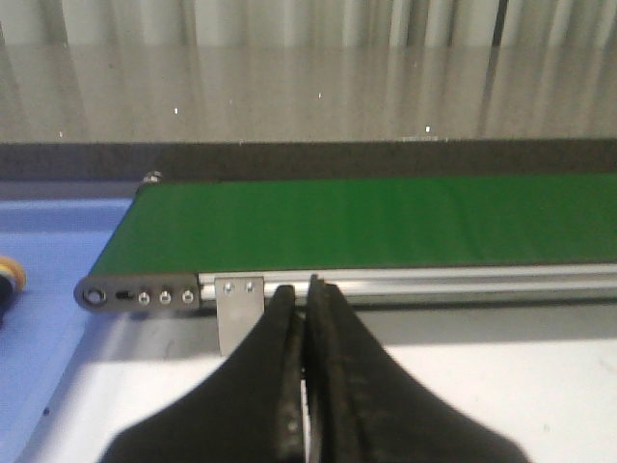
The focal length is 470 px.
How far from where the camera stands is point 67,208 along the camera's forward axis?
0.501 meters

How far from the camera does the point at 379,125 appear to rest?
54.4cm

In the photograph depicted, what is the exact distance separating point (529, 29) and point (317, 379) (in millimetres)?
1221

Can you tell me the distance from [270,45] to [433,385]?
932 millimetres

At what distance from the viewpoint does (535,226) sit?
382 millimetres

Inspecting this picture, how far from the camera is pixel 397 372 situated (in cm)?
7.9

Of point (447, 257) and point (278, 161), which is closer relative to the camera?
point (447, 257)

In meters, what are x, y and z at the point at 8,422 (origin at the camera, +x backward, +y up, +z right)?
(-0.296, -0.133, -0.188)

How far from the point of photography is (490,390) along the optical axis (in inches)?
12.77

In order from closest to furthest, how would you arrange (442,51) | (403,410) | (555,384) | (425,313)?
(403,410)
(555,384)
(425,313)
(442,51)

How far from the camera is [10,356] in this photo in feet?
1.137

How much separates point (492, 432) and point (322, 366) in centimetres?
3.6

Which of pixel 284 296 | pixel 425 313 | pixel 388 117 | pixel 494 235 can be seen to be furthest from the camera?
pixel 388 117

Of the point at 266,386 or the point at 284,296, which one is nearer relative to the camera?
the point at 266,386

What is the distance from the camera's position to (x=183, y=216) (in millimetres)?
398

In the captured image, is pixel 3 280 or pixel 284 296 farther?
pixel 3 280

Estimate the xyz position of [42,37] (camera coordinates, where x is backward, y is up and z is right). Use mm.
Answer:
(-1049, 381, -586)

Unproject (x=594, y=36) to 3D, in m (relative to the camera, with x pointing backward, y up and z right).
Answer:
(-1.102, 0.402, 0.660)

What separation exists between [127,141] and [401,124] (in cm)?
30.1

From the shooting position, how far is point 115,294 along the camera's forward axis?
32.0 cm

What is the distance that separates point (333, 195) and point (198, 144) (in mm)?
160

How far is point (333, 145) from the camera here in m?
0.500

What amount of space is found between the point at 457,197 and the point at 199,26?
2.757 feet
